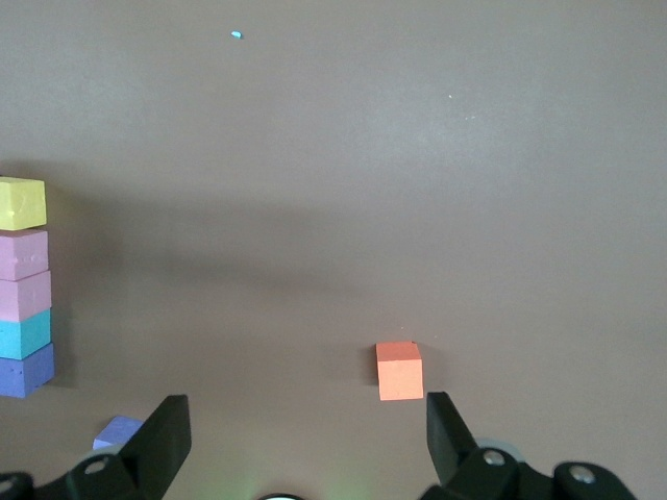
How far does the camera sit from the point at (593, 389)? Use metres.

Somewhere near 0.602 m.

Need to know the nearer one: the point at (273, 244) or the point at (59, 481).

Going with the point at (59, 481).

How far away from the viewer does the point at (367, 98) sit? Use metres.

The depth is 0.527 m.

Estimate how far from the lens the point at (642, 404) is. Use metres.

About 0.603 m.

What distance separates the point at (67, 252) from the point at (367, 98)? Use metres.

About 0.490 m apart.

I'd like the distance from the camera to the point at (490, 171). Use metres.

Roughly 0.540 m from the viewpoint.

How far from the camera would you say the point at (67, 252) is? Use metres.

Its depth is about 0.595 m.

